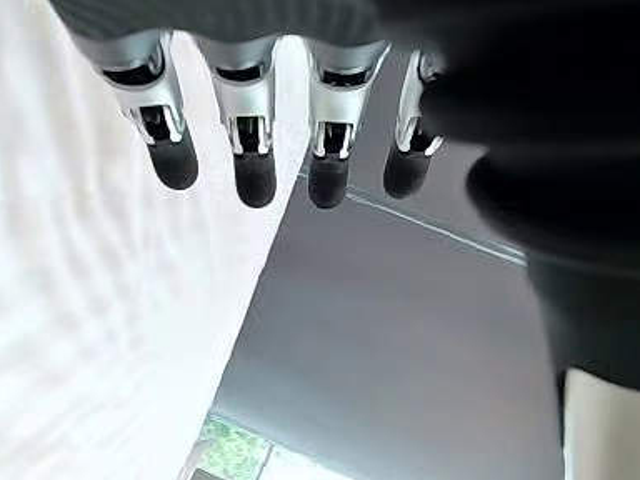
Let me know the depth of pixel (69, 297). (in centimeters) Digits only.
36.8
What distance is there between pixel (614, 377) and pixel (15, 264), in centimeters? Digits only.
30.8
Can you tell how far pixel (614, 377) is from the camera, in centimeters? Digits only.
7.2
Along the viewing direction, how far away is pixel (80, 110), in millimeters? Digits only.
319
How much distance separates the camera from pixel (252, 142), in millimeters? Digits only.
167
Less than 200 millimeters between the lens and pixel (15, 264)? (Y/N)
N.
